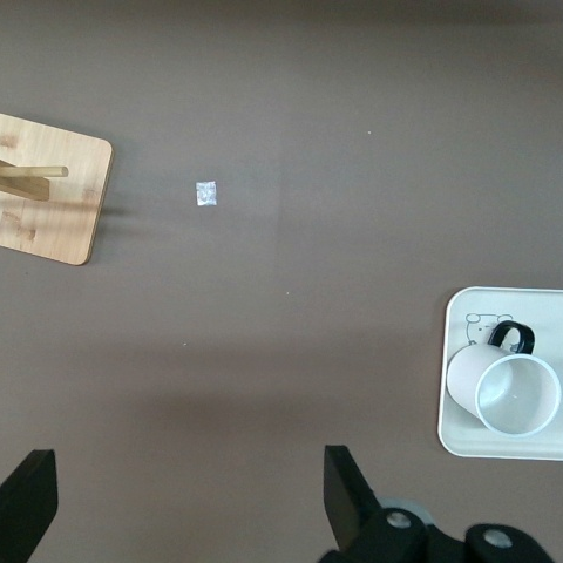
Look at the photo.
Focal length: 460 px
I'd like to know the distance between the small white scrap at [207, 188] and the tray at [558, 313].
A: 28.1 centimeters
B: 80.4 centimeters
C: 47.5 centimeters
C
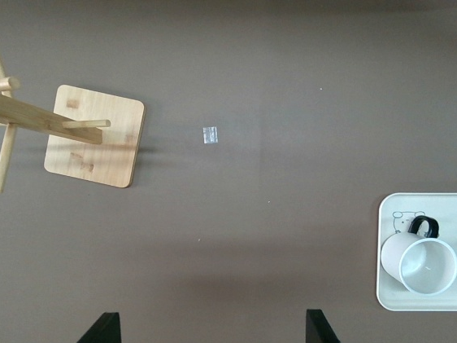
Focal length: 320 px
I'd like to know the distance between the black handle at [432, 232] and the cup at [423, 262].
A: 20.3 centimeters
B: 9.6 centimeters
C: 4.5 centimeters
B
